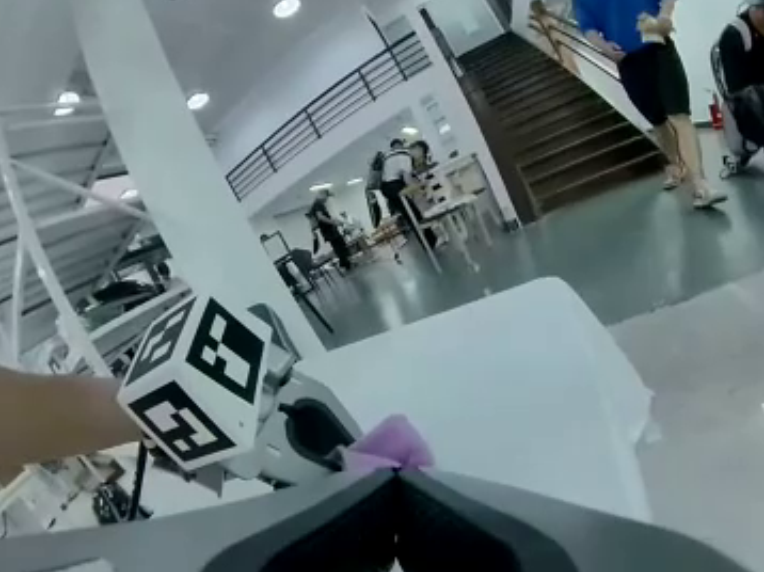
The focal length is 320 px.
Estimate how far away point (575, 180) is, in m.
2.463
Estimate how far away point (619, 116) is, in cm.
250.3
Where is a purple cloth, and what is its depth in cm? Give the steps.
Position in the image: (389, 445)
Edge pixels: (352, 444), (422, 441)
Span in pixels = √((422 − 352)² + (444 − 441)²) = 70 px
Physical span ≈ 5.7 cm
Distance from the camera = focal length × physical span ÷ span in pixels = 320 × 5.7 ÷ 70 = 26.1 cm
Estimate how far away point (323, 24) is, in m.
5.354
